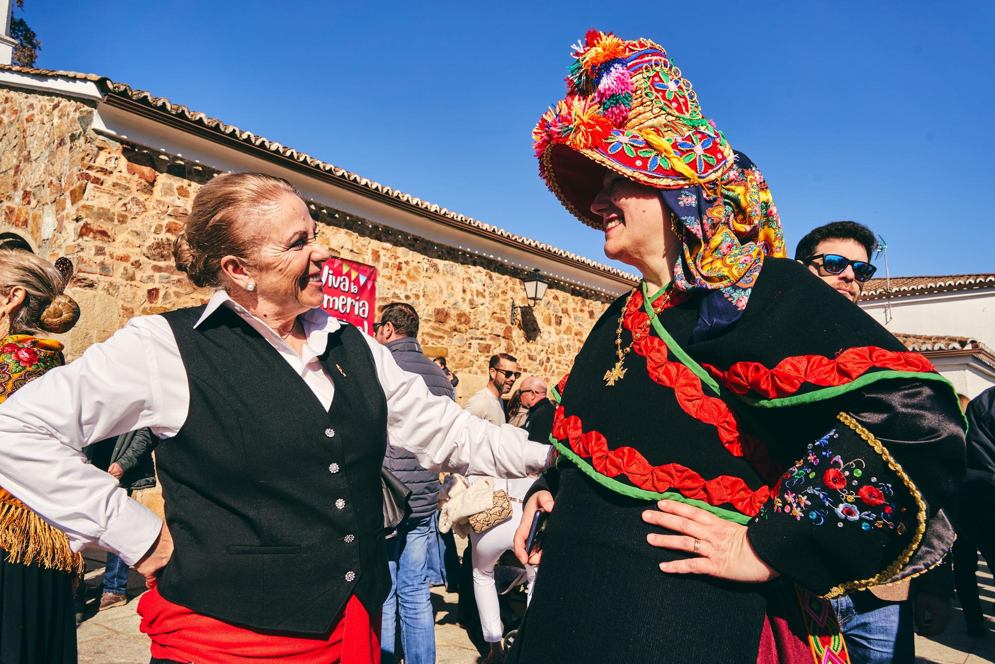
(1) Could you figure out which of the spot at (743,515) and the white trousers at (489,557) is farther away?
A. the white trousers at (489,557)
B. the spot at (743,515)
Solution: A.
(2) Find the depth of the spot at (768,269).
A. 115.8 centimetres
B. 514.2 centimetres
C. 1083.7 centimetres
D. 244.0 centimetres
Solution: A.
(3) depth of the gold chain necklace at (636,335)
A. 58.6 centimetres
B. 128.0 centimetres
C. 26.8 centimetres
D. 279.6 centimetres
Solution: B.
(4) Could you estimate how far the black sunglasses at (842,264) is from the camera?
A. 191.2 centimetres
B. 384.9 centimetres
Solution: A.
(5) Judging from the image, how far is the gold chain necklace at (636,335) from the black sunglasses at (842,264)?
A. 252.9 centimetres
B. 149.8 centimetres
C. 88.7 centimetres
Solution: C.
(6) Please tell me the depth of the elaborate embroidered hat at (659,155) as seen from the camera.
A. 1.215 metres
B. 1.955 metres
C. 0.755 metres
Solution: A.
